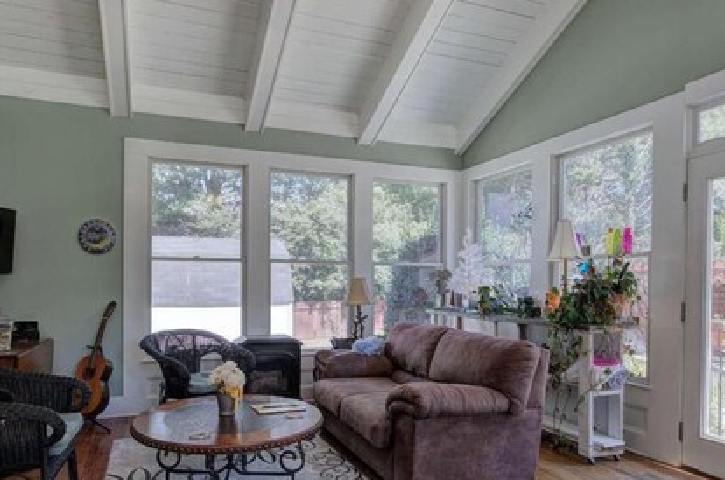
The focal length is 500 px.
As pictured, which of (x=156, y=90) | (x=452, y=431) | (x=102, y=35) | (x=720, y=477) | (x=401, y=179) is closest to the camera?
(x=452, y=431)

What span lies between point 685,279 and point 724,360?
0.56 metres

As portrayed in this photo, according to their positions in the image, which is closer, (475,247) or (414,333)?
(414,333)

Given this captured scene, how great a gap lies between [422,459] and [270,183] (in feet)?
10.5

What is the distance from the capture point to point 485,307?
459 cm

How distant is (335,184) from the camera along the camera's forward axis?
212 inches

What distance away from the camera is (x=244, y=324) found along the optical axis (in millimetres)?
4788

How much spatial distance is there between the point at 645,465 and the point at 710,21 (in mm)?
2966

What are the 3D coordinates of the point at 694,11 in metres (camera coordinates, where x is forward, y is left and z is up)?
(3.70, -2.17, 1.48)

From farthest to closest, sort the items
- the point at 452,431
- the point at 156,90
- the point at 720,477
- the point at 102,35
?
the point at 156,90 → the point at 102,35 → the point at 720,477 → the point at 452,431

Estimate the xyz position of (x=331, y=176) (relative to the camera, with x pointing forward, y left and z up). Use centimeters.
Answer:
(534, 35, 65)

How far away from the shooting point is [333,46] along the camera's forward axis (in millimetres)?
4642

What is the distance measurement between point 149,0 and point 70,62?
3.11 feet

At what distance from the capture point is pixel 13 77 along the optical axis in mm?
4123

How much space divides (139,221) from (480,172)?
3528mm

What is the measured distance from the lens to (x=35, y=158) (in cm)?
416

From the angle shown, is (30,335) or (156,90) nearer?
(30,335)

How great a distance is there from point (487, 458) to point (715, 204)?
7.34 feet

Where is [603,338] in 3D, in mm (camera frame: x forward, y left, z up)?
(3874, -1782, -758)

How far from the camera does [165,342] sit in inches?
160

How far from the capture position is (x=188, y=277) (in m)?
4.67

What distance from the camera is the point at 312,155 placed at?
519 cm

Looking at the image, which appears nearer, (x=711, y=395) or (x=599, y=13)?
(x=711, y=395)
